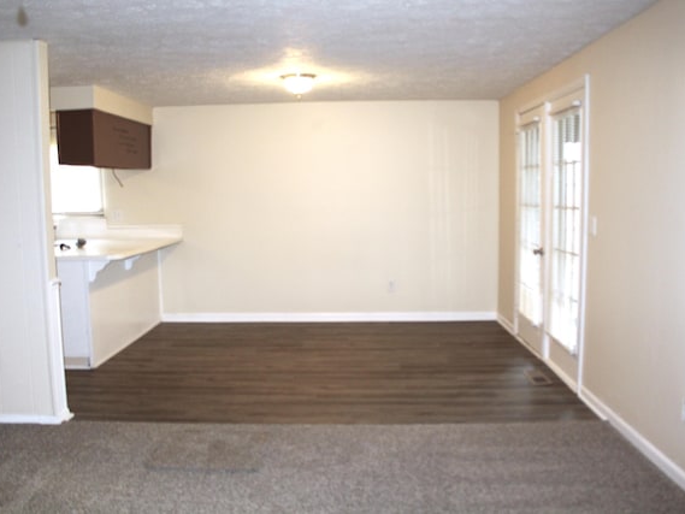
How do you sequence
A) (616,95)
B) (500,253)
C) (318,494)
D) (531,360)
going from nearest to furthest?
(318,494)
(616,95)
(531,360)
(500,253)

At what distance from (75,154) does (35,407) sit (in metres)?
2.34

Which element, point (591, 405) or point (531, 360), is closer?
point (591, 405)

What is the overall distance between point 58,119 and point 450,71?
10.8 feet

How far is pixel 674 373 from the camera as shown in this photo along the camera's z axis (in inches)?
116

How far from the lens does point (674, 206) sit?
2939 millimetres

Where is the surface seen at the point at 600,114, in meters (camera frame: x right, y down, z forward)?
(1.59, -0.88, 3.78)

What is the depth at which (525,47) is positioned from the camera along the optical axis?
156 inches

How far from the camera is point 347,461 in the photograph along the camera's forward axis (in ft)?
10.5

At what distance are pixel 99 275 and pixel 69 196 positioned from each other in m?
1.73

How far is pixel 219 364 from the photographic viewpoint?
504 cm

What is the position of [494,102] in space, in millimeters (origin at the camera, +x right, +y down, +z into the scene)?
(1568, -1594, 6320)

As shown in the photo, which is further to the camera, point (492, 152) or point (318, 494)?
point (492, 152)

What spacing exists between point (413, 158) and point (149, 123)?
2774 mm

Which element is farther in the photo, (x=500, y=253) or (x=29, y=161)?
(x=500, y=253)

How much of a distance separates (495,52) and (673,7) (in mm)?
1321

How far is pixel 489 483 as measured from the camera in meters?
2.95

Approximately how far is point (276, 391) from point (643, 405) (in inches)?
92.2

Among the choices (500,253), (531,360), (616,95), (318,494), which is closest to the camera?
(318,494)

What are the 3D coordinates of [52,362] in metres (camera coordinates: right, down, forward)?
(-1.80, 0.66, 3.74)

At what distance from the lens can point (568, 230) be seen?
14.5ft

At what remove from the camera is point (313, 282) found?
6558 mm

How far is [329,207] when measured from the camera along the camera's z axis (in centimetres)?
647
